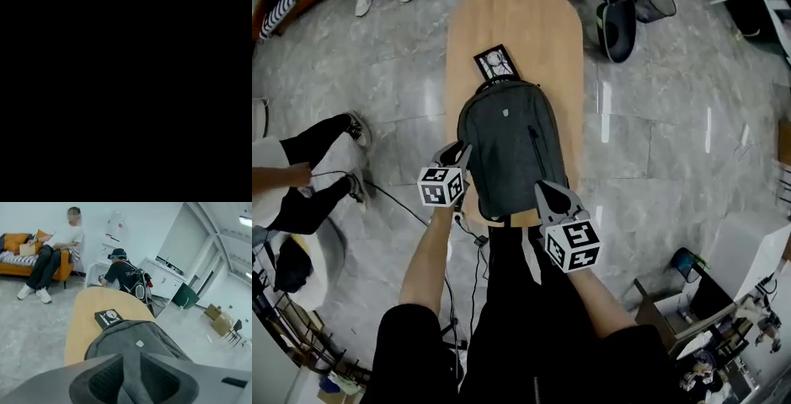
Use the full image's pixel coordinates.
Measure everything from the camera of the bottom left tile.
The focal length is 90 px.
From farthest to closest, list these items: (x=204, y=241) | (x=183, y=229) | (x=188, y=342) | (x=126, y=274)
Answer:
(x=204, y=241), (x=183, y=229), (x=188, y=342), (x=126, y=274)

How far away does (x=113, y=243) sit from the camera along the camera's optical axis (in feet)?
4.232

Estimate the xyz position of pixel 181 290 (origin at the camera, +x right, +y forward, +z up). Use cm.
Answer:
(142.9, 218.9, 34.1)

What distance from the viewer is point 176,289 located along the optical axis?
2.049m

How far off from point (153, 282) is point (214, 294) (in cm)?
424.1

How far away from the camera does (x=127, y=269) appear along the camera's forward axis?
0.997 meters

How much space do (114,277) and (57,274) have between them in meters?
0.707

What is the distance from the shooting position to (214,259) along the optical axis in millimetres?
2504

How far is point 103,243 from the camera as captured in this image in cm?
124.5

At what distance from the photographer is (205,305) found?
384.7cm

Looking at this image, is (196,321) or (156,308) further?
(196,321)

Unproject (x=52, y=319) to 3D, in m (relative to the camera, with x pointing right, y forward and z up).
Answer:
(-0.677, 0.744, -0.138)

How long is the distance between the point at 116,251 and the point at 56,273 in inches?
30.00

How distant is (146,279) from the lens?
3.328 ft

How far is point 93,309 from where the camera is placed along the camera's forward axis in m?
0.442

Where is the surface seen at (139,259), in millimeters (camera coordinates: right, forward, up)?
(265, 1833, 883)

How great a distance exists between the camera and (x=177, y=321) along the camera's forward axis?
1640 millimetres

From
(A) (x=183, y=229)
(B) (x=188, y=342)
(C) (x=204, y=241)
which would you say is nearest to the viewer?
(B) (x=188, y=342)

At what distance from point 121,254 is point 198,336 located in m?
1.929

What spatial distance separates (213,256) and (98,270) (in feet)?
12.948

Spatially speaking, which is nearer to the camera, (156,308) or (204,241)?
(156,308)

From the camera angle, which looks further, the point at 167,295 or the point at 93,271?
the point at 167,295

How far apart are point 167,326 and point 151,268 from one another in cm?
107.4
